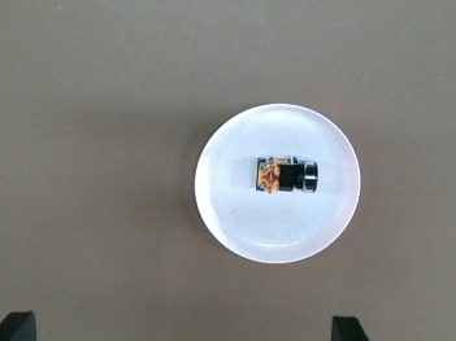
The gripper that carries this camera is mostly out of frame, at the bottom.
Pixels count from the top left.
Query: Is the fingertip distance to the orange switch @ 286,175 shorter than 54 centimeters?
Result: yep
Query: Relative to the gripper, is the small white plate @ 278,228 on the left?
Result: nope
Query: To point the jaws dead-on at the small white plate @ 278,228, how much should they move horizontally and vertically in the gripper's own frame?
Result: 0.082 meters right, 0.086 meters down.
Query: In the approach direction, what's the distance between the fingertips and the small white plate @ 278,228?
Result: 0.417 meters forward.
